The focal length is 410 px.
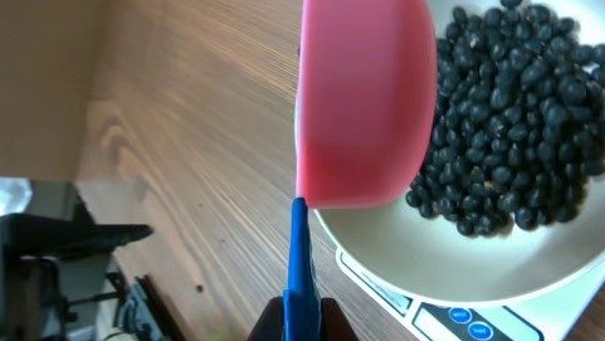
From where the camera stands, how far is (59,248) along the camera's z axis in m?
0.251

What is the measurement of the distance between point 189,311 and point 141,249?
160 millimetres

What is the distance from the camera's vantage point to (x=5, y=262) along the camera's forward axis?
0.749 ft

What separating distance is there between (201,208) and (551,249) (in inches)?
15.82

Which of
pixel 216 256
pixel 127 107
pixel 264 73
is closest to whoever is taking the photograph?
pixel 264 73

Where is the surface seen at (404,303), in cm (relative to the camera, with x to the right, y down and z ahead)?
(7.0, 9.2, 28.0)

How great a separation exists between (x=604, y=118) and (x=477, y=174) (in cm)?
5.9

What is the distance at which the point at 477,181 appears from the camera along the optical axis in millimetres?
208

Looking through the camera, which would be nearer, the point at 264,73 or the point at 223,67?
the point at 264,73

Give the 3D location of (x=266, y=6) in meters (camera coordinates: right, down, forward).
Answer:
(-0.037, -0.167, 0.415)

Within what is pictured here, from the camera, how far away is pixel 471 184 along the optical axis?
0.213 meters

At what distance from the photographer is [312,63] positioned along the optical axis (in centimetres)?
11.1

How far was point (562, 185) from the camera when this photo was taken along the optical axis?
0.187 metres

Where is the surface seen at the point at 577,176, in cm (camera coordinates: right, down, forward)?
(12.7, 0.3, 18.5)

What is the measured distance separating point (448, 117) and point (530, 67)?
44mm

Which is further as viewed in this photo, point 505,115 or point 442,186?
point 442,186

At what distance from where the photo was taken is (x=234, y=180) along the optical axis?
45.6 centimetres

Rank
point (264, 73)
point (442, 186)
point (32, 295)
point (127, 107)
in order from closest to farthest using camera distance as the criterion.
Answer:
point (442, 186)
point (32, 295)
point (264, 73)
point (127, 107)

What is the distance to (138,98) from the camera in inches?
25.27

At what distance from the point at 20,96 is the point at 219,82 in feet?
1.673

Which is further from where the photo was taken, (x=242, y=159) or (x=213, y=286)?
(x=213, y=286)

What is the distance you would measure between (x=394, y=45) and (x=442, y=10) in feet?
0.446

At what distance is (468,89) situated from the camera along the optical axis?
0.211 m
